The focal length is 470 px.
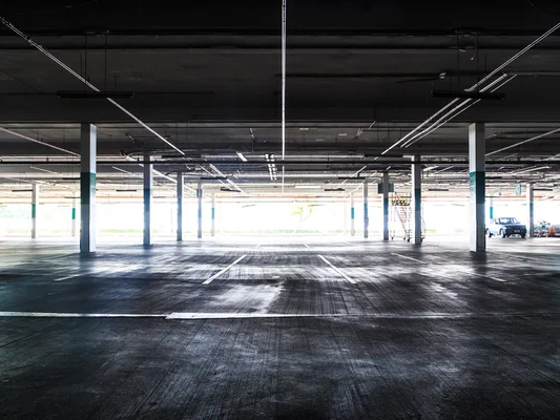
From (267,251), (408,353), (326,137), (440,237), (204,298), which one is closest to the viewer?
(408,353)

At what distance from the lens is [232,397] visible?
3.56m

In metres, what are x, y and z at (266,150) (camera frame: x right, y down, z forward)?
(-0.85, -3.70, 29.22)

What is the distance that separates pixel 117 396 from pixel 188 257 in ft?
51.3

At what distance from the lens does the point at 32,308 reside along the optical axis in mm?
7582

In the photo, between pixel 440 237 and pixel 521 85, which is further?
pixel 440 237

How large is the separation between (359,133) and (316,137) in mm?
2621

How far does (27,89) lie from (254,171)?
2212 centimetres

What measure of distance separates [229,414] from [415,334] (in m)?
3.09

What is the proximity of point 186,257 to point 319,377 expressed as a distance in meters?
15.6

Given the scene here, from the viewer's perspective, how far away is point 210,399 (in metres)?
3.52

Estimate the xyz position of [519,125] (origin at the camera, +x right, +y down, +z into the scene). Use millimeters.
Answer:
(12343, -4358, 23923)

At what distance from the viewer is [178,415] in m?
3.24

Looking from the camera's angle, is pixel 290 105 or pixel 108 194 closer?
pixel 290 105

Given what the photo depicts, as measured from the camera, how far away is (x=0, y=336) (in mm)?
5584

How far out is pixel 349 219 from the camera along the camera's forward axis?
233ft

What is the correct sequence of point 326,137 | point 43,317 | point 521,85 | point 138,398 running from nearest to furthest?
point 138,398 → point 43,317 → point 521,85 → point 326,137

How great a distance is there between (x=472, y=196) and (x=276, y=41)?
14561 mm

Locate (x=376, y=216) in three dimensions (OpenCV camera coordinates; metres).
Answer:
(14.80, 1.04, 71.48)

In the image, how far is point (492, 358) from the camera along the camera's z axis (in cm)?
455

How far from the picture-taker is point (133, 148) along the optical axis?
29493 mm

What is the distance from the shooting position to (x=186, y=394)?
12.0 feet

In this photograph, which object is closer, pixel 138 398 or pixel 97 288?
pixel 138 398
